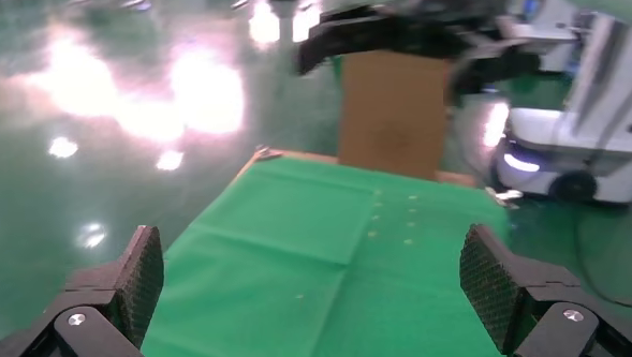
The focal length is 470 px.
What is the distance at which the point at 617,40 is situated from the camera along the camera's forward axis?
1.893 m

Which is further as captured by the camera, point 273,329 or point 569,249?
point 569,249

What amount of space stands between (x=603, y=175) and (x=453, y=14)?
210.4cm

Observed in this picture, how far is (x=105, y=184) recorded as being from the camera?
8.008 ft

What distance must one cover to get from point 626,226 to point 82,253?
238.3cm

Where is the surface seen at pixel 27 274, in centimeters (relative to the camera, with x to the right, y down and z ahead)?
(-119.9, 39.9, 182.2)

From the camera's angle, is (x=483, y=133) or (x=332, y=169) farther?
(x=483, y=133)

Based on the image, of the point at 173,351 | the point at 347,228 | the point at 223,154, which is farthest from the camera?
the point at 223,154

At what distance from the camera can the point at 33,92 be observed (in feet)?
11.236

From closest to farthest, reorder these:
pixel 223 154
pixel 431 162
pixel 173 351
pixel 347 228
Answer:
pixel 173 351 < pixel 347 228 < pixel 431 162 < pixel 223 154

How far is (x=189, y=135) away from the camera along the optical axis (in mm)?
3012

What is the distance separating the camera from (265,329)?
69.8 centimetres

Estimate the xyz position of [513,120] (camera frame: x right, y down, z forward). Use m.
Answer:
(0.920, -0.267, 2.285)

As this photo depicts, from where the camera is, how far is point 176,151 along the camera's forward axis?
9.223 feet

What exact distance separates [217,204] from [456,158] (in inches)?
76.45

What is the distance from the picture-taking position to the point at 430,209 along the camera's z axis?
1.011 m

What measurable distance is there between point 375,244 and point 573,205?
1.706 metres

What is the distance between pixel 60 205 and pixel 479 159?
2237 millimetres

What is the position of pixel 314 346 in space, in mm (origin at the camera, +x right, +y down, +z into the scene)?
(-2, 250, 675)

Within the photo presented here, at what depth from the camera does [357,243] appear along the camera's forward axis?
0.894 metres

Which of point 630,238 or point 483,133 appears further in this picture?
point 483,133

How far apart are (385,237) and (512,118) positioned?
5.434 ft

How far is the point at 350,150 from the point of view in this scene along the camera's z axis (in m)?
1.901
